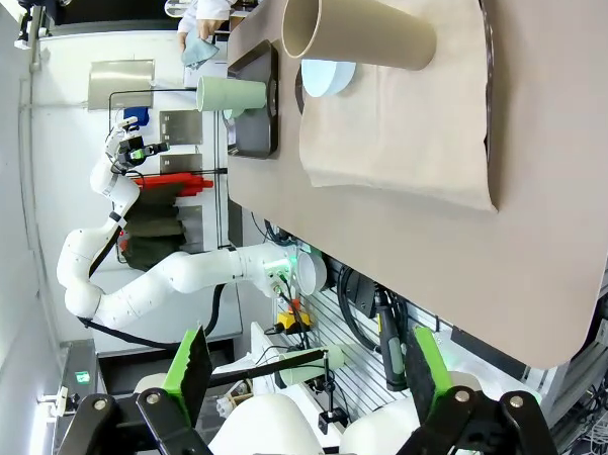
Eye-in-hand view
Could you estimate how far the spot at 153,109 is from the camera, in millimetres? 4033
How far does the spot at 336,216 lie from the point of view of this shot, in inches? 24.7
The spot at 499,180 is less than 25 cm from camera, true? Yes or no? No
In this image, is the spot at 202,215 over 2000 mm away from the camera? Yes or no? Yes
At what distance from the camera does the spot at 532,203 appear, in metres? 0.295
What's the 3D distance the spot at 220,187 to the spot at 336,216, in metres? 4.107
